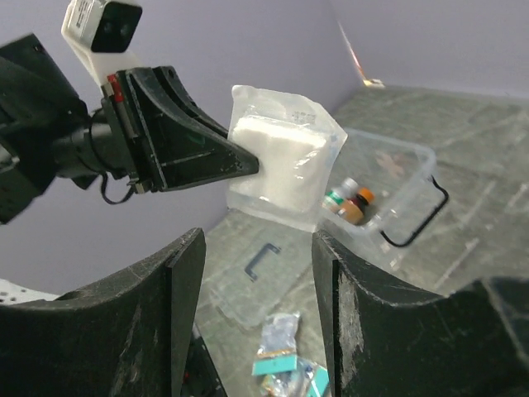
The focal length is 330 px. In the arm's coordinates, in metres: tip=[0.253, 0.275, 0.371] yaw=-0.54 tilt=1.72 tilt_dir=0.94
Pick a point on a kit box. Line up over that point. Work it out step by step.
Kit box: at (413, 157)
Where the gripper would land: below the picture
Offset right in the picture ≈ 0.103 m
Offset up in the picture ≈ 0.308 m
Picture right, in the arm's axes = (cos(yaw), sin(yaw)) = (cos(-0.54), sin(-0.54)) = (0.858, -0.514)
Picture up, in the arm's axes = (-sin(yaw), cos(yaw)) = (0.514, 0.858)
Move = offset right × picture right + offset up × picture up = 0.103 × (0.858, -0.514) + 0.308 × (0.514, 0.858) = (0.247, 0.211) m
New position = tip + move = (0.253, 0.275) + (0.247, 0.211) = (0.500, 0.486) m
Distance to move = √(0.247² + 0.211²) = 0.325 m
Lined up before the move (within 0.02 m)? 0.325 ≥ 0.02, so no
